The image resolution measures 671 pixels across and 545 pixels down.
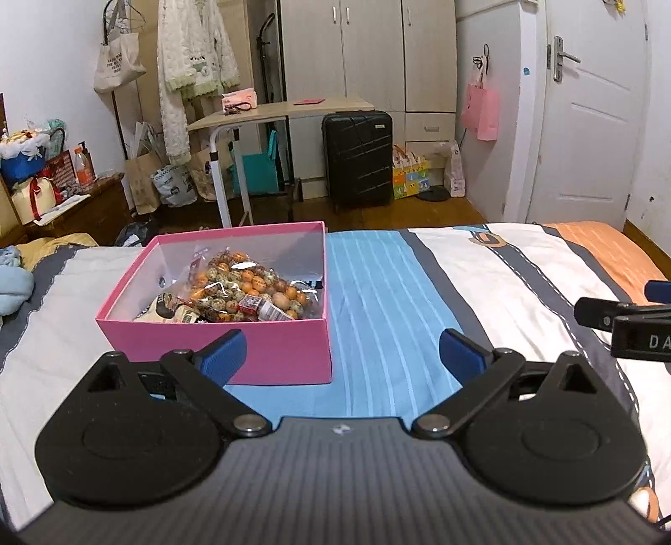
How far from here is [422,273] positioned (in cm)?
50.5

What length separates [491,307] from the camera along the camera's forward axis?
0.421 metres

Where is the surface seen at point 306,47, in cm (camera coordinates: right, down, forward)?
(-17.1, -110.6, 134.9)

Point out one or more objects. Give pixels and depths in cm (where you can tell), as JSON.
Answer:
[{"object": "bedspread", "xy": [389, 302], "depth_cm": 45.4}, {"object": "pink box", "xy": [217, 331]}]

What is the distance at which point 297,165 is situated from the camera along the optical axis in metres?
1.715

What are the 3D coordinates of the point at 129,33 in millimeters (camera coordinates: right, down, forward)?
(-1082, -1172, 1008)

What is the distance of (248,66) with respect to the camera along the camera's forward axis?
56.27 inches

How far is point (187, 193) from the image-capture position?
1.481 metres

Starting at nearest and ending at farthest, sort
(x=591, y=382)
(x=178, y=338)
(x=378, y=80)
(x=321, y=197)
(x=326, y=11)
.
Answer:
(x=591, y=382)
(x=178, y=338)
(x=326, y=11)
(x=378, y=80)
(x=321, y=197)

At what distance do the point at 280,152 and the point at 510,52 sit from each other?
4.317 ft

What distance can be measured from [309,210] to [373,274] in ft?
4.155

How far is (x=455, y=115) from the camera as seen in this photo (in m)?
1.688

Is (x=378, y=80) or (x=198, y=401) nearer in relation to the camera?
(x=198, y=401)

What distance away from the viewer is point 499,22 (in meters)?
1.005

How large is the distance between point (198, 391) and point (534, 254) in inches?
24.09

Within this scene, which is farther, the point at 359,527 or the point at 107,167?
the point at 107,167

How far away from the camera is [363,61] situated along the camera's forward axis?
145.0cm

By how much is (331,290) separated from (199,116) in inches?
60.64
